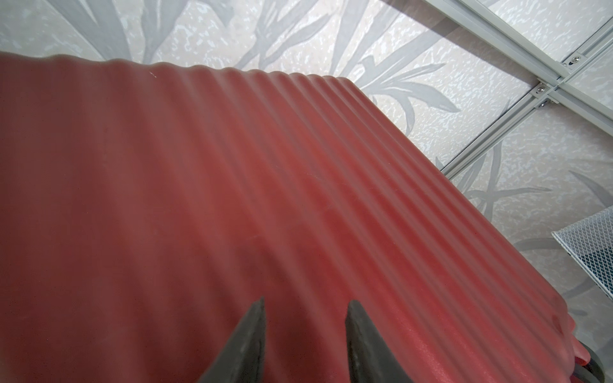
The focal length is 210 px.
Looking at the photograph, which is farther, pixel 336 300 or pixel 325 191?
pixel 325 191

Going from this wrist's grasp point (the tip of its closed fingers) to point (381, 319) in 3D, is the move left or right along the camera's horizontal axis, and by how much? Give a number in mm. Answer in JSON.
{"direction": "right", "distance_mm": 45}

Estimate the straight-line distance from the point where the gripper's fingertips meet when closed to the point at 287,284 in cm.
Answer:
2.6

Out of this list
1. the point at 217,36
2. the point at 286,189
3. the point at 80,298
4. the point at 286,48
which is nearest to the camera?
the point at 80,298

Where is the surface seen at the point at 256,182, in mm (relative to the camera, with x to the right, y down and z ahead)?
(-34, -5, 150)

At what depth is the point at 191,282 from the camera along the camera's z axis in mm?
102

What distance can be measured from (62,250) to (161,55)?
1.056 feet

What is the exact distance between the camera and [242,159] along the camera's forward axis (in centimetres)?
15.6

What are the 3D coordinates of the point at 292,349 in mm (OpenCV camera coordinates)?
(-6, 72, 104)

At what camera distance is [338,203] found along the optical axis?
169 millimetres

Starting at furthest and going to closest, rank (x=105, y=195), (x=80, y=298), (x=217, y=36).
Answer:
(x=217, y=36), (x=105, y=195), (x=80, y=298)

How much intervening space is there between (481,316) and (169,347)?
0.20 meters

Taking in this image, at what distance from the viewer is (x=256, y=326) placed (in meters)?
0.08

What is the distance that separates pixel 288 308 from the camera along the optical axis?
11.3 cm

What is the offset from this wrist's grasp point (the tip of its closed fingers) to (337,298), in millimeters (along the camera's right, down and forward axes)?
(18, 9, 29)

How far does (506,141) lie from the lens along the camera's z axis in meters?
0.58

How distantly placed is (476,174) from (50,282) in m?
0.83

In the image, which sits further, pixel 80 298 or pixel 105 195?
pixel 105 195

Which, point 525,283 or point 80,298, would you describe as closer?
point 80,298

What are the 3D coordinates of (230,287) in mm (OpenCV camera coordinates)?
(-37, 46, 108)

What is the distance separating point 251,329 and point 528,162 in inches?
29.62

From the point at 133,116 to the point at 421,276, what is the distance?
0.23m

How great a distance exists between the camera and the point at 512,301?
0.600 ft

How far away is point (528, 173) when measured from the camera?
539 mm

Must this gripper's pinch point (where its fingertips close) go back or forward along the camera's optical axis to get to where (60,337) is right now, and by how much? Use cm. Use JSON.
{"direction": "back", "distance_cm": 1.8}

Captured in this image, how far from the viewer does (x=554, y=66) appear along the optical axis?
439mm

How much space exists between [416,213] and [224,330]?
180 mm
